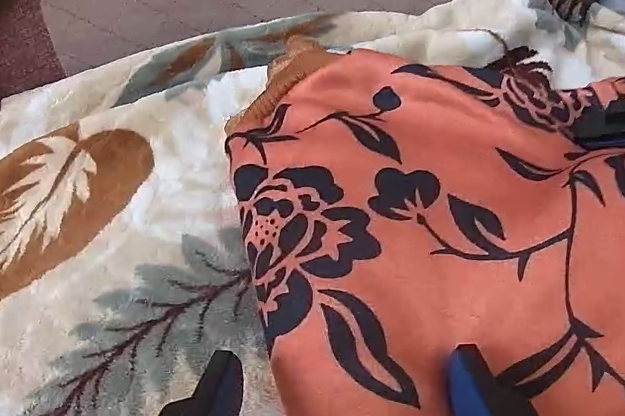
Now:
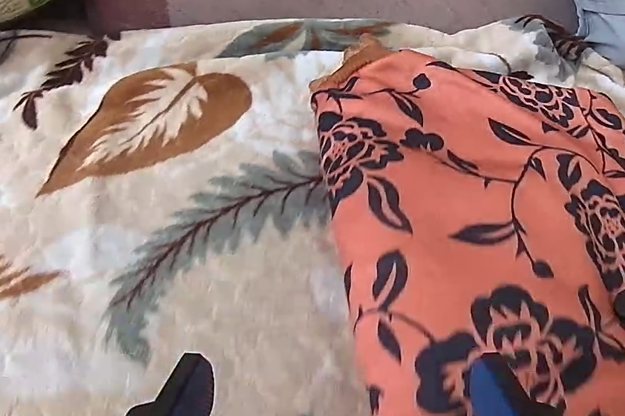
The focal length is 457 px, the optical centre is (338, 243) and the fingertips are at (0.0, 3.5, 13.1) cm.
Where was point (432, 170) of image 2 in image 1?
[430, 264]
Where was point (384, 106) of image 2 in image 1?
[333, 142]
